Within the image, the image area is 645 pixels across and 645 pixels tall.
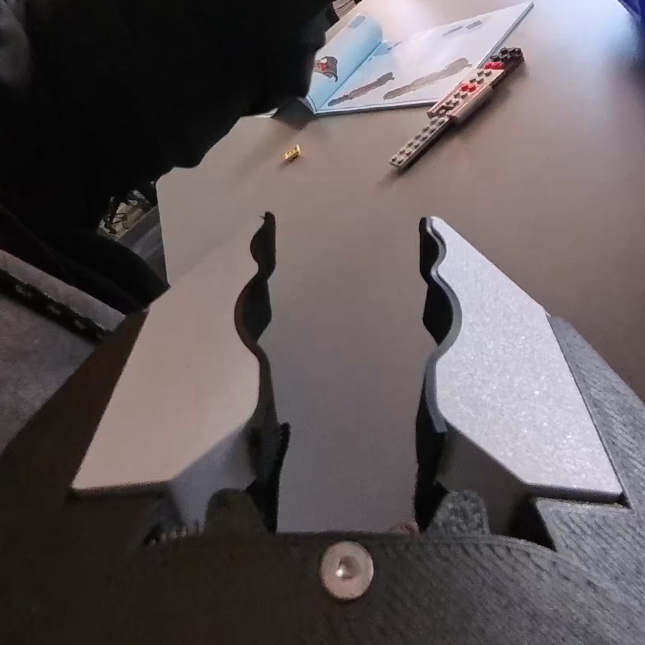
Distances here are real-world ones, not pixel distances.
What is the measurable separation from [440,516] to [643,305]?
141 millimetres

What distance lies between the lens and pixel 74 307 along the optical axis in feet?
0.696

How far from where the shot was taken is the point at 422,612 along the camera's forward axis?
0.052 metres

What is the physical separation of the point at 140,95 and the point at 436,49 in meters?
0.286

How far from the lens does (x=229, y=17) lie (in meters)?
0.190

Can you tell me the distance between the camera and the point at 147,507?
0.066 m

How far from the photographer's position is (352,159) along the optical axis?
0.358 meters

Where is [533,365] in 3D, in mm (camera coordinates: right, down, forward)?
(39, 7, 82)

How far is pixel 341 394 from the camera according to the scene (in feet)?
0.728

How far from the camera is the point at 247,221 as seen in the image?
407mm

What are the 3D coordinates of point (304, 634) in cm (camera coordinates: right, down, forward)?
(-0.2, 3.0, 5.1)

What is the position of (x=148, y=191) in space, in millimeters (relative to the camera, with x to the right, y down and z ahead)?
(-1009, -791, 2602)

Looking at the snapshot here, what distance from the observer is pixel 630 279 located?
0.539ft

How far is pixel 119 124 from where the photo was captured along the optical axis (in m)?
0.256
